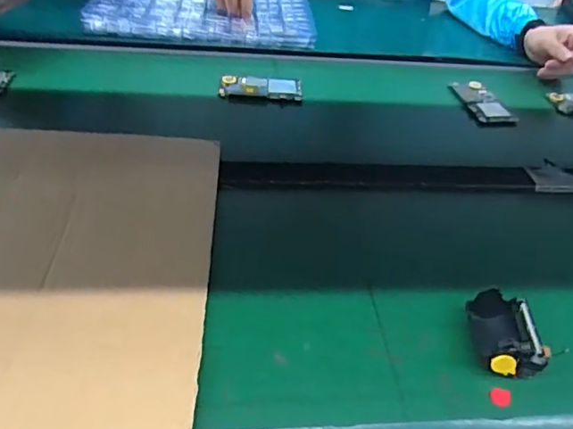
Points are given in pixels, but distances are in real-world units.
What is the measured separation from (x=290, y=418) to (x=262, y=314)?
100 millimetres

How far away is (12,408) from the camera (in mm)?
379

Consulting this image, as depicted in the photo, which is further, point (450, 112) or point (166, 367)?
point (450, 112)

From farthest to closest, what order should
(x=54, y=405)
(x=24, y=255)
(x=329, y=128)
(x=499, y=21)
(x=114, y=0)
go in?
1. (x=499, y=21)
2. (x=114, y=0)
3. (x=329, y=128)
4. (x=24, y=255)
5. (x=54, y=405)

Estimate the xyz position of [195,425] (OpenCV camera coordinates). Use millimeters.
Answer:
(-68, 159, 385)

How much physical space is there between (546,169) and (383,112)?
0.26 meters

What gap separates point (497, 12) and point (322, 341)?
83.3 centimetres

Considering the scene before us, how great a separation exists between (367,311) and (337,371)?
0.07m

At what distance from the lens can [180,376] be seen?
1.340ft

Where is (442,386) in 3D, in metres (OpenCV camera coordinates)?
(0.132, 0.146, 0.434)

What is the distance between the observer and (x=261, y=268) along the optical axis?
0.52 meters

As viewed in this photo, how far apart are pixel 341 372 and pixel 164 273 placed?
0.19 m

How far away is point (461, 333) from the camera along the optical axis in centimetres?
47.1

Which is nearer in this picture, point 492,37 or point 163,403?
point 163,403

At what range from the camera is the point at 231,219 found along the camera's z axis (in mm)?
561

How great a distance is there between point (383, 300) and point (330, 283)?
0.181 ft

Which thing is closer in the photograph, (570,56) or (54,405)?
(54,405)

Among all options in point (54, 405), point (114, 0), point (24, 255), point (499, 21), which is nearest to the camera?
point (54, 405)

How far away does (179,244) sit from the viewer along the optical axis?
52.2cm

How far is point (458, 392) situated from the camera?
0.43 meters

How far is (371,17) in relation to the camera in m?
1.11

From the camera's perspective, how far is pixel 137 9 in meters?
0.87

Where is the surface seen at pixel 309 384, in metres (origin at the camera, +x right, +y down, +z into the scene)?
(0.019, 0.144, 0.434)
